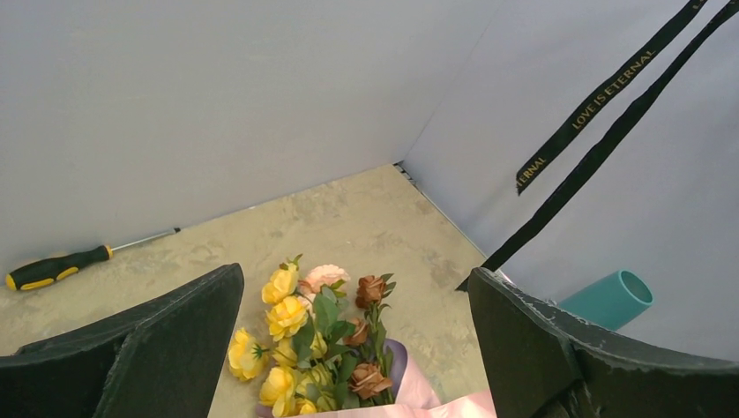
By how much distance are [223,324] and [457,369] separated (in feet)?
1.925

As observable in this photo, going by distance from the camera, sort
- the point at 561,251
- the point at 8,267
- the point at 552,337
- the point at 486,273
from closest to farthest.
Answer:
the point at 552,337
the point at 486,273
the point at 8,267
the point at 561,251

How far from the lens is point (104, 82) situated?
1.199 feet

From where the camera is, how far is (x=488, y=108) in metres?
0.837

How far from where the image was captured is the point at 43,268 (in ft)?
1.468

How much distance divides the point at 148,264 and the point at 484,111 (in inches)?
27.97

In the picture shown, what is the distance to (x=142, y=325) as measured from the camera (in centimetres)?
8.5

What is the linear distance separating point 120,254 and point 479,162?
0.720 metres

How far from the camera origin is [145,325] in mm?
85

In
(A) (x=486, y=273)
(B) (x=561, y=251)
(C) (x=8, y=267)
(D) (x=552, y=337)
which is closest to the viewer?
(D) (x=552, y=337)

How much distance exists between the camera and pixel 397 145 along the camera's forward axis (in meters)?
0.925

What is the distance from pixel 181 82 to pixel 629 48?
70.8 cm

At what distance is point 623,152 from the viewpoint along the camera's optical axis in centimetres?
69.1

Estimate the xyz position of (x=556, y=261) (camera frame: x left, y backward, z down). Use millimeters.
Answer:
(-411, -825, 115)

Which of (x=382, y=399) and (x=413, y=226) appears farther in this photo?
(x=413, y=226)

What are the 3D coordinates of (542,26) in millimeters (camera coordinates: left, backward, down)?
(-333, -723, -352)

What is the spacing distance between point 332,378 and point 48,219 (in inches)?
14.93

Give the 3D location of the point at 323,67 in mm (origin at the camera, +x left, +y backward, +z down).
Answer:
(67, -555, -206)

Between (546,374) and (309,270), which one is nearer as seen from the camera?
(546,374)

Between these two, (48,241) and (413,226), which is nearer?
(48,241)

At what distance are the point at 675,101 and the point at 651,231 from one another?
0.763 ft

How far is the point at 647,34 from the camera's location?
62.6 centimetres

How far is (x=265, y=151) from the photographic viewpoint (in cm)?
60.5
